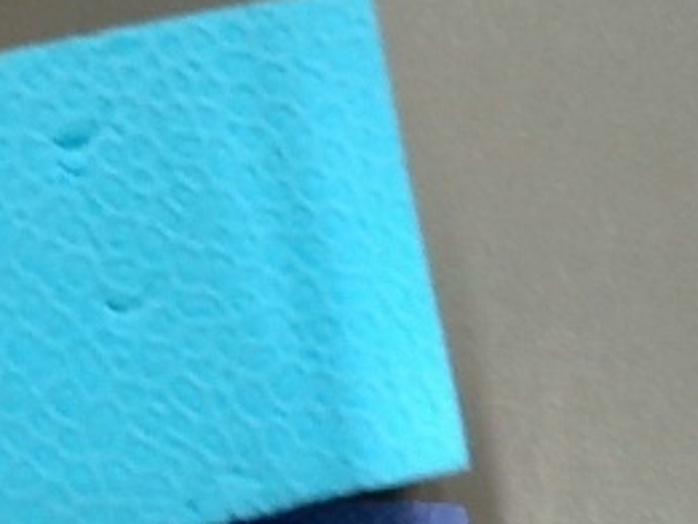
**Question:** So how far away from us is the spot at pixel <311, 145> in this picture?
[A] 541 millimeters
[B] 122 millimeters
[C] 256 millimeters
[D] 58 millimeters
**Answer:** [B] 122 millimeters

**Question:** The spot at pixel <512, 362> is how far from the spot at pixel <322, 306>?
[A] 132 millimeters
[B] 72 millimeters
[C] 39 millimeters
[D] 242 millimeters
**Answer:** [B] 72 millimeters

**Question:** what is distance of the spot at pixel <512, 362> to the camera
[A] 183 millimeters
[B] 345 millimeters
**Answer:** [A] 183 millimeters

**Question:** depth of the spot at pixel <322, 306>
[A] 62 millimeters
[B] 120 millimeters
[C] 443 millimeters
[D] 230 millimeters
**Answer:** [B] 120 millimeters

**Question:** is the spot at pixel <177, 327> nearer to camera compared to the spot at pixel <603, 14>
[A] No
[B] Yes
**Answer:** [B] Yes

**Question:** How far from the camera would you say the spot at pixel <4, 177> is?
[A] 418 millimeters
[B] 276 millimeters
[C] 182 millimeters
[D] 120 millimeters
**Answer:** [D] 120 millimeters

**Question:** What's the distance to the spot at pixel <204, 501> from the camera position?
[A] 1169 millimeters
[B] 541 millimeters
[C] 251 millimeters
[D] 116 millimeters
**Answer:** [D] 116 millimeters

